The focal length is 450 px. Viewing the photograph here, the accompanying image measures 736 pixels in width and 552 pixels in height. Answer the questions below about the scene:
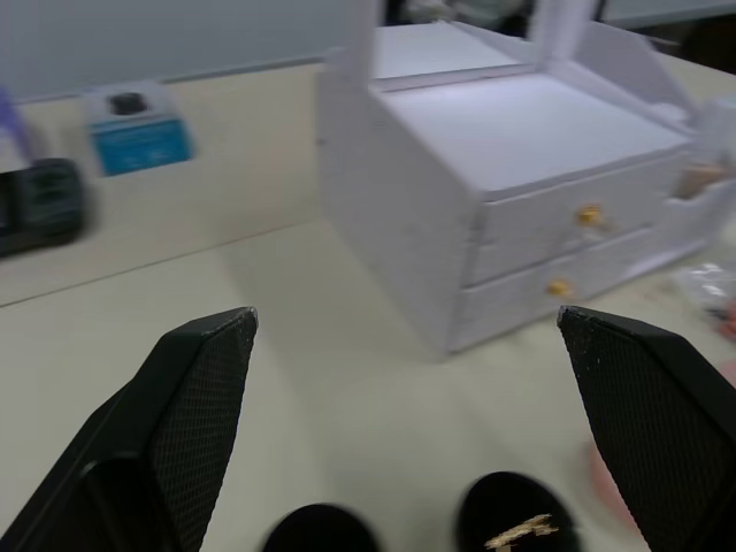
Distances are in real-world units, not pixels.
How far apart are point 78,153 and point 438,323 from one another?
40.4 centimetres

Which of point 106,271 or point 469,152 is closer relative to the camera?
point 469,152

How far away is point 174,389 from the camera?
6.3cm

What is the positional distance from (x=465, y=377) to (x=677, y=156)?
0.592 ft

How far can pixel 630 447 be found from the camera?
7.5 cm

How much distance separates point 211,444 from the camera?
0.07m

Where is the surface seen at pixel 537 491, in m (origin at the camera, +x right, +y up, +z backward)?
(0.073, -0.093, -0.192)

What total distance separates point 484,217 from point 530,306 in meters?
0.10

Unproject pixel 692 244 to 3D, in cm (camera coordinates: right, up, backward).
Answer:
(27.4, 2.4, -37.5)

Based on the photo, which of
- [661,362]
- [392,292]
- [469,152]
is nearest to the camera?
[661,362]

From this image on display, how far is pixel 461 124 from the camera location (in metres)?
0.26

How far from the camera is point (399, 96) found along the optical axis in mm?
282

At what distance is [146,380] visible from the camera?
0.214ft

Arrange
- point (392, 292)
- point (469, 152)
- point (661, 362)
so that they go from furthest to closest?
point (392, 292) > point (469, 152) > point (661, 362)

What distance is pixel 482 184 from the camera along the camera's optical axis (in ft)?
0.67

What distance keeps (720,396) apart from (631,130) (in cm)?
24.5

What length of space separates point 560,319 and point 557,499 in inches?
4.99

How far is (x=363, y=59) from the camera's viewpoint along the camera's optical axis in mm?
249

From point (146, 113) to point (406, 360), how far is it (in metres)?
0.33

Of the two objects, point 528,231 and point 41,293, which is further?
point 41,293

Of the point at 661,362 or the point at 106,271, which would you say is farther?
the point at 106,271

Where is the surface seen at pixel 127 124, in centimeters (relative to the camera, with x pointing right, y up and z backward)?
(-21.1, 13.2, -40.0)

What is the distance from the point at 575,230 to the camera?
25.7 centimetres
